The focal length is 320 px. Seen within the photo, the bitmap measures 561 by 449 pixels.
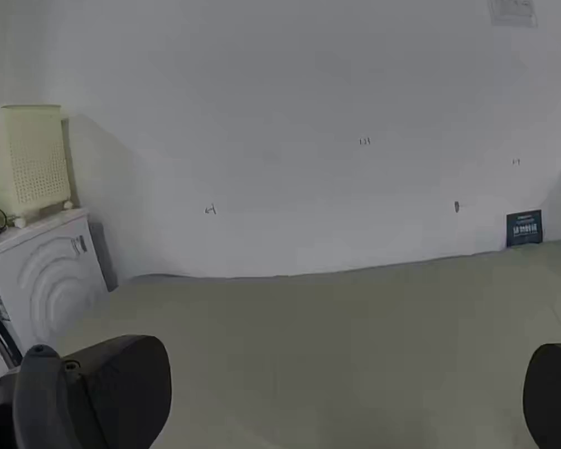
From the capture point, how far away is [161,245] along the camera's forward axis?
4.572ft

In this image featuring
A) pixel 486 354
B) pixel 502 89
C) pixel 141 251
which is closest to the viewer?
pixel 486 354

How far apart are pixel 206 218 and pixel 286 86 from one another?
0.615 metres

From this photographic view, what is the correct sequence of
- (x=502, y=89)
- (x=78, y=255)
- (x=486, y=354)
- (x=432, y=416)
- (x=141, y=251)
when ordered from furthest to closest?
(x=141, y=251) > (x=78, y=255) > (x=502, y=89) > (x=486, y=354) > (x=432, y=416)

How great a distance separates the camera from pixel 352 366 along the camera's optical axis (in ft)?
2.126

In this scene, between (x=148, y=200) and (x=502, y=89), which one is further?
(x=148, y=200)

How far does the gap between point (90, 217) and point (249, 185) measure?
89.5 cm

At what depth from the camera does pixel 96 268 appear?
1.335m

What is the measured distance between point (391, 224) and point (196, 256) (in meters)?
0.825

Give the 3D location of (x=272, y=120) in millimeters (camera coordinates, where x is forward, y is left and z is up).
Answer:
(1138, 36, 384)

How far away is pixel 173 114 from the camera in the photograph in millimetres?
1218

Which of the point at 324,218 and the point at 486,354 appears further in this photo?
the point at 324,218

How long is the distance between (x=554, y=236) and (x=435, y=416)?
3.583 ft

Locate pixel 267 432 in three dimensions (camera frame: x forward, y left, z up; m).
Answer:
(0.508, 0.041, -0.379)

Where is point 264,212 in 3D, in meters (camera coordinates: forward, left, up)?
(1.240, 0.063, 0.047)

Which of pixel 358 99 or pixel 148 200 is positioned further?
pixel 148 200

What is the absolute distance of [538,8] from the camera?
2.492 ft

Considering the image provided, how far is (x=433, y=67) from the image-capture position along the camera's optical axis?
953 mm

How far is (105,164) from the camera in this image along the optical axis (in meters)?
1.360

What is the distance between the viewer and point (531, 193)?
988 millimetres

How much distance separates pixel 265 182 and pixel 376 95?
20.68 inches

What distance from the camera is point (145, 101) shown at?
4.038 feet

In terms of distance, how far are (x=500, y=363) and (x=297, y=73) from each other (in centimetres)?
109.5
